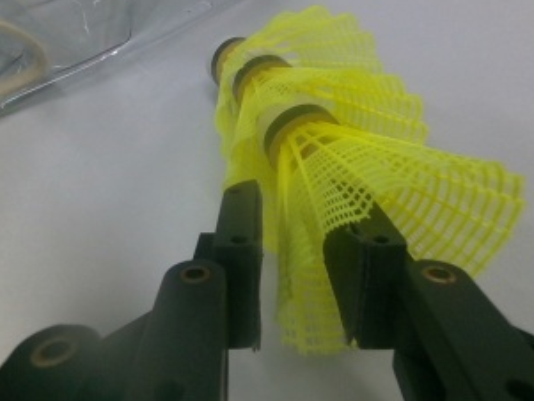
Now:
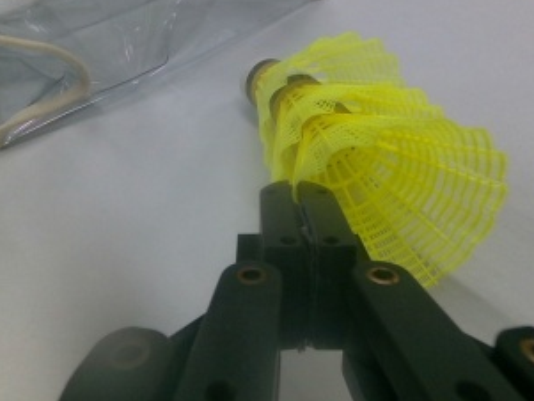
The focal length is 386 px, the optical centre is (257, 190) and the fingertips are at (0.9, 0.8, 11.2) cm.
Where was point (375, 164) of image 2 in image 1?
[346, 161]
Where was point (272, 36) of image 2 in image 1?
[248, 10]
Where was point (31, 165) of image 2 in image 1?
out of view
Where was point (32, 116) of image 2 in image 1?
out of view
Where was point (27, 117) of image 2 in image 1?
out of view
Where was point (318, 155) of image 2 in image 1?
[279, 148]
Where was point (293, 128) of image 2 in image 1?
[250, 118]
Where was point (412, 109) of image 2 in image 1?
[388, 98]
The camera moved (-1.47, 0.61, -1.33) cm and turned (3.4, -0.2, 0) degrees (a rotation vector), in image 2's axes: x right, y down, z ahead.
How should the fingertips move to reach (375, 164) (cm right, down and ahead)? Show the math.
In image 1: (346, 161)
Lens distortion: small
Corrected for the turn = (346, 161) rotated by (-3.4, 0.2, 0) degrees = (347, 184)
Parallax in x = 347 - 375 = -28 px
Pixels from centre = 347 - 257 = 90 px
Depth = (focal length * move right - pixels from centre * move ahead) / parallax = (386 * (-1.47) - 90 * (-1.33)) / (-28) = (-567.42 - (-119.7)) / (-28) = -447.72 / (-28) = 16.0 cm
Right of the camera = (x - centre x) * depth / focal length = (375 - 257) * 16.0 / 386 = 4.9 cm
Down from the camera = (y - centre y) * depth / focal length = (164 - 190) * 16.0 / 386 = -1.1 cm
Offset = (right, down, depth) - fingertips = (4.9, -1.1, 16.0) - (0.9, 0.8, 11.2) = (4.0, -1.9, 4.8) cm
If I closed now, would that point be between the fingertips? no
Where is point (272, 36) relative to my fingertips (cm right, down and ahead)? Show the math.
In image 1: (248, 10)
Lens distortion: small
Corrected for the turn = (248, 10) rotated by (-3.4, 0.2, 0) degrees = (250, 37)
Parallax in x = 250 - 272 = -22 px
Pixels from centre = 250 - 257 = -7 px
Depth = (focal length * move right - pixels from centre * move ahead) / parallax = (386 * (-1.47) - (-7) * (-1.33)) / (-22) = (-567.42 - 9.31) / (-22) = -576.73 / (-22) = 26.2 cm
Right of the camera = (x - centre x) * depth / focal length = (272 - 257) * 26.2 / 386 = 1.0 cm
Down from the camera = (y - centre y) * depth / focal length = (36 - 190) * 26.2 / 386 = -10.5 cm
Offset = (right, down, depth) - fingertips = (1.0, -10.5, 26.2) - (0.9, 0.8, 11.2) = (0.1, -11.3, 15.0) cm
If I closed now, would that point be between the fingertips? no
